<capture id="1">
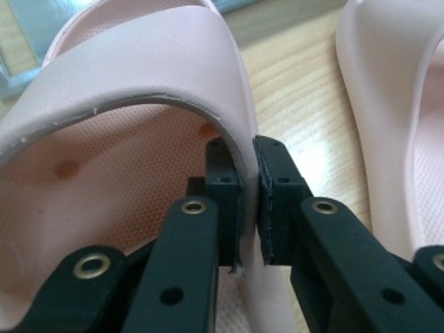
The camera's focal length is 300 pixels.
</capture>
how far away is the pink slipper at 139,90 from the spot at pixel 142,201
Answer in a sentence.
distance from the spot at pixel 142,201 to the pink slipper at 139,90 is roughly 7 centimetres

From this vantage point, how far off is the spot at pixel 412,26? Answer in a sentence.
The depth of the spot at pixel 412,26 is 15 centimetres.

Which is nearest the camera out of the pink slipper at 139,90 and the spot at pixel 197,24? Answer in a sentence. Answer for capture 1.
Between the pink slipper at 139,90 and the spot at pixel 197,24, the one more in the foreground is the pink slipper at 139,90.

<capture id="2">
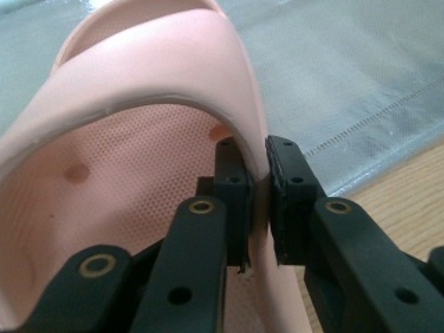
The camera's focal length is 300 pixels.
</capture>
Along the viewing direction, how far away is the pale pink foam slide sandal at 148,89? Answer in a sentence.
Measured from the camera, the pale pink foam slide sandal at 148,89 is 8 centimetres away.

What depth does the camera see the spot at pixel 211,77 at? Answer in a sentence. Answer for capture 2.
Along the camera's viewing axis, the spot at pixel 211,77 is 9 centimetres out.

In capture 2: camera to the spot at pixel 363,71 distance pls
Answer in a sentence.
The scene depth at the spot at pixel 363,71 is 18 centimetres.

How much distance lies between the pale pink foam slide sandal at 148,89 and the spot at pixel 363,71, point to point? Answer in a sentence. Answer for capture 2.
In the real scene, the pale pink foam slide sandal at 148,89 and the spot at pixel 363,71 are separated by 15 centimetres, point to point.

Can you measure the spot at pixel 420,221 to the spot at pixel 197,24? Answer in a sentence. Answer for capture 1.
The Euclidean distance from the spot at pixel 420,221 to the spot at pixel 197,24 measures 14 centimetres.

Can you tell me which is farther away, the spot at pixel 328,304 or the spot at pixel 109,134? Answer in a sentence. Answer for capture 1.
Of the spot at pixel 328,304 and the spot at pixel 109,134, the one with the larger depth is the spot at pixel 109,134.

